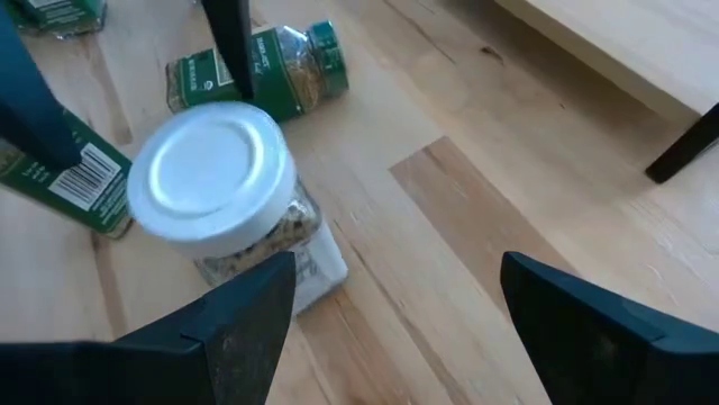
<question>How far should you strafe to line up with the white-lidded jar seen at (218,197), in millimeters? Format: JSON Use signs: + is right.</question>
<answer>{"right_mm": -49}</answer>
